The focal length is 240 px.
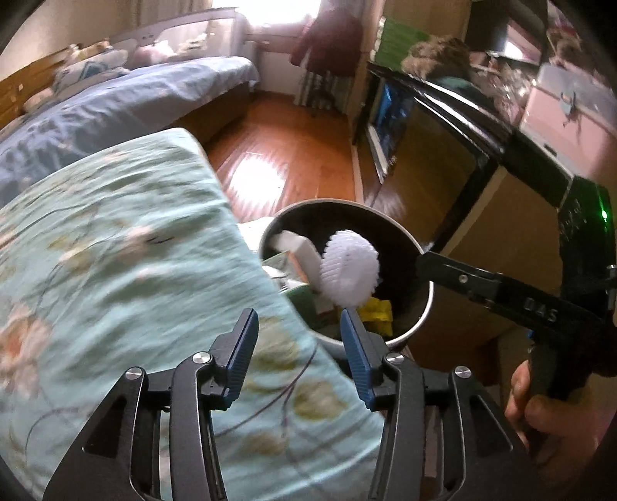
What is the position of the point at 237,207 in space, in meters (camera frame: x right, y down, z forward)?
(-0.242, -0.186, 0.940)

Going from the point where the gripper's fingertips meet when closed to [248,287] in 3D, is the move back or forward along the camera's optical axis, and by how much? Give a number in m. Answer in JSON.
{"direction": "forward", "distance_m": 0.035}

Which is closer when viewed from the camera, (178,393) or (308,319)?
(178,393)

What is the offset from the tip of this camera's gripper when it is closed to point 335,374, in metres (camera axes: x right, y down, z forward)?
(0.025, 0.043, 0.007)

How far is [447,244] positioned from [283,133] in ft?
4.852

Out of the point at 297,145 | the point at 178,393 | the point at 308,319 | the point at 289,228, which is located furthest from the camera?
the point at 297,145

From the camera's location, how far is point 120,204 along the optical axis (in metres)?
0.201

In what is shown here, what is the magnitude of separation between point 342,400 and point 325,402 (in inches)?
0.42

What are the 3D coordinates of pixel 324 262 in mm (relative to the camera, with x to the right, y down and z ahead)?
(30, 9, 257)

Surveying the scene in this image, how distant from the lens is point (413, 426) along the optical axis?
4.5 centimetres

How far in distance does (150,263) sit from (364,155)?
103.3 cm

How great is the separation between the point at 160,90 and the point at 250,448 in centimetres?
98.2

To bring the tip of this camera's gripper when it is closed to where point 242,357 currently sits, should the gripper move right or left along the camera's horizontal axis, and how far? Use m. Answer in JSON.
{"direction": "left", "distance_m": 0.022}

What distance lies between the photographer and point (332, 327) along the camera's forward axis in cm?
28.1

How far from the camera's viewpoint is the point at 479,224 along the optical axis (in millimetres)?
269

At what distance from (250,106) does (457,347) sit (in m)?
2.261

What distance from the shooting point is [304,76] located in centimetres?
183.4

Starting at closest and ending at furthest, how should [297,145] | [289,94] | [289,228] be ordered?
[289,228] < [297,145] < [289,94]

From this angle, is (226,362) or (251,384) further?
(251,384)

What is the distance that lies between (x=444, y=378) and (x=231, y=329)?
12.5cm

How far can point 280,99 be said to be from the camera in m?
2.153

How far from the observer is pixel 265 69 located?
1.942 metres

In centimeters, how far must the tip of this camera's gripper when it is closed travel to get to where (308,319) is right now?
11.0

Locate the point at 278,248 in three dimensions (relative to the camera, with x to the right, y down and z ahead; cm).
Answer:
(-1.9, -0.6, 25.5)

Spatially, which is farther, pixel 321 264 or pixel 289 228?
pixel 289 228

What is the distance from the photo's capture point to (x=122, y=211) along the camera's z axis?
0.196 metres

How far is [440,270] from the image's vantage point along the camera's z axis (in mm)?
137
